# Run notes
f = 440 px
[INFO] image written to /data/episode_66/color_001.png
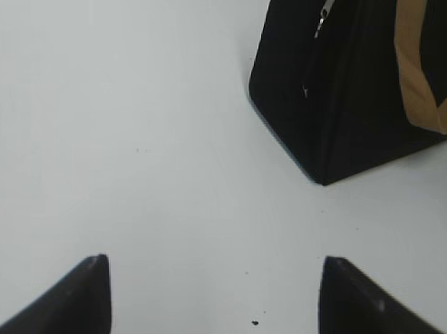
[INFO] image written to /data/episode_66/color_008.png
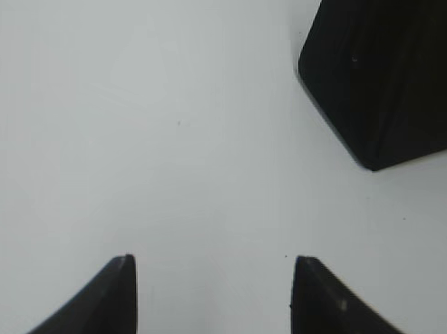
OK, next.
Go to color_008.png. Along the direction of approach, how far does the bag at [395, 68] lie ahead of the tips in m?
Around 0.23 m
